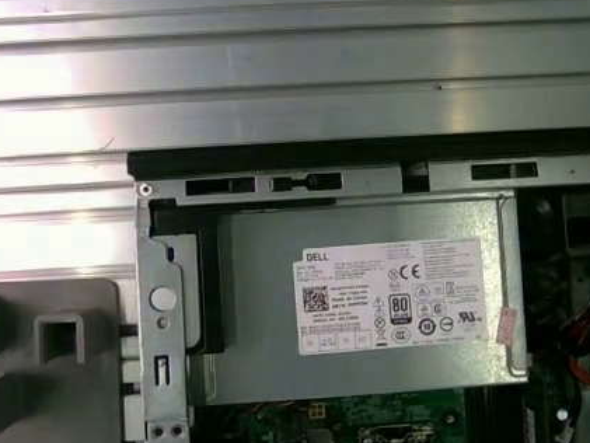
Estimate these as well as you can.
Query: Pixel (x=248, y=292) vs pixel (x=268, y=72), which is nearer the lens? Use a full sentence.
Result: Depth-wise, of pixel (x=248, y=292) and pixel (x=268, y=72), the nearer is pixel (x=248, y=292).
Query: Let me know the depth of pixel (x=63, y=60). Give it in metres. Roughly is fine. Use a full sentence.
Result: In camera coordinates, pixel (x=63, y=60) has a depth of 0.38 m.
Query: how far apart pixel (x=365, y=9) and pixel (x=268, y=72)
Give it in metres. Roughly is fine. Use a full sentence.
Result: The 3D distance between pixel (x=365, y=9) and pixel (x=268, y=72) comes to 0.08 m.
